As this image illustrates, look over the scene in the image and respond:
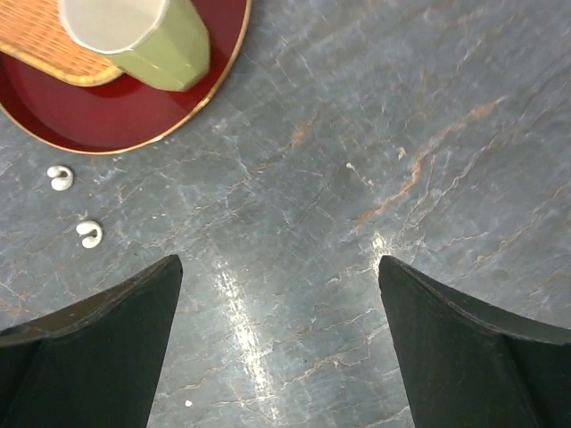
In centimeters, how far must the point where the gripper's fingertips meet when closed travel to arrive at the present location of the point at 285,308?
20.1

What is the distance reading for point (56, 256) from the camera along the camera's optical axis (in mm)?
375

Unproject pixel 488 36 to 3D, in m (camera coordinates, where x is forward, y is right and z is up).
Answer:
(0.306, 0.181, 0.158)

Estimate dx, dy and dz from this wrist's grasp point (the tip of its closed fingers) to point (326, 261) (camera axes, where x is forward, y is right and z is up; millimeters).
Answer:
(181, 42, -24)

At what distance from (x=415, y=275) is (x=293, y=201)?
0.224 meters

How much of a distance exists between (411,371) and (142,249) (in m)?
0.310

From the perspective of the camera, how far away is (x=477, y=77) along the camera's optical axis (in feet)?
1.009

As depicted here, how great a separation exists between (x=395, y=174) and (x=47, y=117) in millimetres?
362

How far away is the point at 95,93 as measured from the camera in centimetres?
35.8

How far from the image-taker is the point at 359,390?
327mm

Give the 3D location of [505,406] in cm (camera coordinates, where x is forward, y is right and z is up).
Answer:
(6.8, 4.3, -3.7)

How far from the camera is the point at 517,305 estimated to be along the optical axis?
0.304 m

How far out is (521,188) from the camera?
30.3cm

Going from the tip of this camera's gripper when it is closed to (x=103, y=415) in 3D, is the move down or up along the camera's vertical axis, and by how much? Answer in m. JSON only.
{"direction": "down", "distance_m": 0.028}

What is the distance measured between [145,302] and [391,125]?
276 millimetres

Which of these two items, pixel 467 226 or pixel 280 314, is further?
pixel 280 314

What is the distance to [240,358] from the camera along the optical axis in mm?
344

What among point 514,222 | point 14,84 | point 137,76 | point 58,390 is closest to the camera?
point 58,390

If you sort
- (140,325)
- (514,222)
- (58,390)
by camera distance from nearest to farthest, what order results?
(58,390), (140,325), (514,222)

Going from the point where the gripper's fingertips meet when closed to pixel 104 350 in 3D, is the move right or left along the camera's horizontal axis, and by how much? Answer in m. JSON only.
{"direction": "left", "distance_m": 0.042}

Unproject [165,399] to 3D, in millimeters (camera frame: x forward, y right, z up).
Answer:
(357, -122, -191)

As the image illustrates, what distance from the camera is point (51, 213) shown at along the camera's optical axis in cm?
37.5

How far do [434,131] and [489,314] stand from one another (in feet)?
0.869

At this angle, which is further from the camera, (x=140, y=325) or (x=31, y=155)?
(x=31, y=155)

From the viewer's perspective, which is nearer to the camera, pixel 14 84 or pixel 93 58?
pixel 93 58

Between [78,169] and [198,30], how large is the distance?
202mm

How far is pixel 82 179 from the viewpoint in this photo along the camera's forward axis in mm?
369
